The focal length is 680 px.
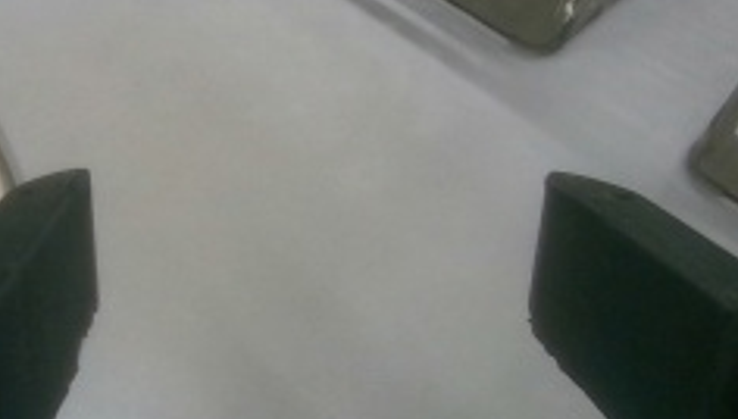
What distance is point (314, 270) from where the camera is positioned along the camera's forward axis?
196 mm

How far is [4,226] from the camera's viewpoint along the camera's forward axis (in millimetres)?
75

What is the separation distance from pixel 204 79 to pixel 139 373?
10.6cm

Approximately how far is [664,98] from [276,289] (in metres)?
0.145

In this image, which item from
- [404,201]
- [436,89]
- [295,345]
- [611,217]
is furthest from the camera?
[436,89]

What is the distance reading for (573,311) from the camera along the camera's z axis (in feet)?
0.321

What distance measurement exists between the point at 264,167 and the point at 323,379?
7.0 centimetres

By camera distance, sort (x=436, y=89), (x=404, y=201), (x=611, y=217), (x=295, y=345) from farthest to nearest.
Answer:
(x=436, y=89) → (x=404, y=201) → (x=295, y=345) → (x=611, y=217)

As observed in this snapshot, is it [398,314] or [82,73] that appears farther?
[82,73]

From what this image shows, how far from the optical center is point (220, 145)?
21.7 centimetres

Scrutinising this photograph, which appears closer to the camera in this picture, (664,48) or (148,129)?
(148,129)

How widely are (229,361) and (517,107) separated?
126 mm

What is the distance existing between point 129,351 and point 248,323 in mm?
33

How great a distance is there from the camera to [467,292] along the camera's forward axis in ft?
0.647

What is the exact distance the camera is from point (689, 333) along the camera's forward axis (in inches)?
3.10

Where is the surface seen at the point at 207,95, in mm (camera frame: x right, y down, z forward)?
(-56, -39, 228)

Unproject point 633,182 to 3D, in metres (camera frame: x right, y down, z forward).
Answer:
(0.078, -0.009, 0.222)

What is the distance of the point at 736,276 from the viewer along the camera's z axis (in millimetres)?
79

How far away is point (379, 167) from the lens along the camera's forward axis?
8.57 inches

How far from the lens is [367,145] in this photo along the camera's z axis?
22.2 cm

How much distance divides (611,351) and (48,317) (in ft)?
0.225

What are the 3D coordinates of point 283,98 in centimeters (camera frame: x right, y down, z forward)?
(-3.0, -3.8, 23.0)

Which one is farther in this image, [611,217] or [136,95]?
[136,95]
